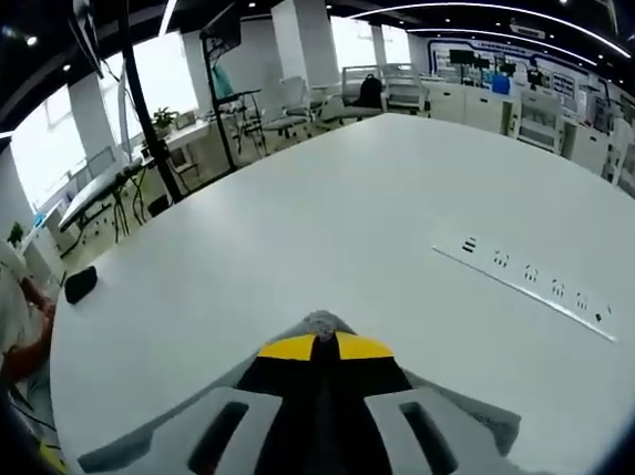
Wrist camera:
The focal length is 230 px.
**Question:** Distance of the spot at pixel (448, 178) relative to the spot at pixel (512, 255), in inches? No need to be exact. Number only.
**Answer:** 7

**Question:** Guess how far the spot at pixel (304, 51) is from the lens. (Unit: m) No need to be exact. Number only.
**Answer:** 3.08

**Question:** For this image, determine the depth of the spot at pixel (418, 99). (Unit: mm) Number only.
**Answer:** 2027

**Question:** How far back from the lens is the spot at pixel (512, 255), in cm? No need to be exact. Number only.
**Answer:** 20

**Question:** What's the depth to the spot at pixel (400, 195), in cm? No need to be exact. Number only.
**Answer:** 32

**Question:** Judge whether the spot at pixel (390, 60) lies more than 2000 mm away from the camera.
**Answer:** yes

